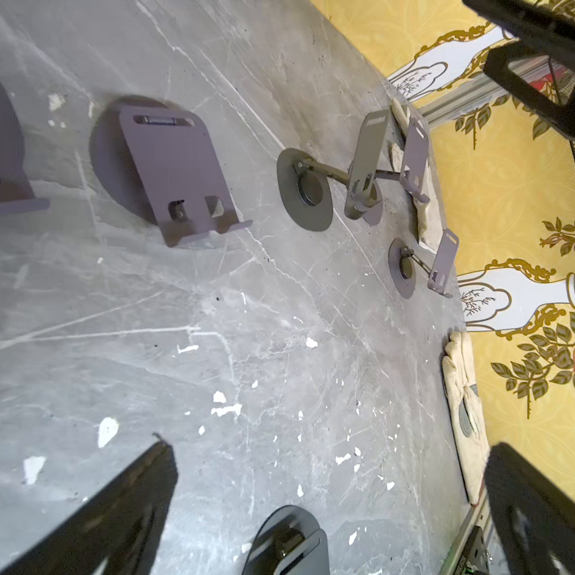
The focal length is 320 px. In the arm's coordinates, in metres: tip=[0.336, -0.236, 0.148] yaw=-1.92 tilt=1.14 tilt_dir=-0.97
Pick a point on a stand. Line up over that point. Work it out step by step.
Stand: pixel (302, 172)
Where the gripper would land: (128, 437)
Error right in the picture ≈ 0.113 m
Error up in the picture ≈ 0.223 m
Picture right, in the arm's axes = (cos(yaw), sin(yaw)) = (cos(-1.92), sin(-1.92)) = (-0.342, -0.940)
Picture up, in the arm's axes = (-sin(yaw), cos(yaw)) = (0.940, -0.342)
Move = error right × picture right + error up × picture up = 0.113 × (-0.342, -0.940) + 0.223 × (0.940, -0.342) = (0.171, -0.182) m
New position = tip + move = (0.336, -0.236) + (0.171, -0.182) = (0.507, -0.418) m
Length of the move = √(0.171² + (-0.182)²) = 0.250 m
Lined up before moving (within 0.02 m)? 0.250 ≥ 0.02, so no
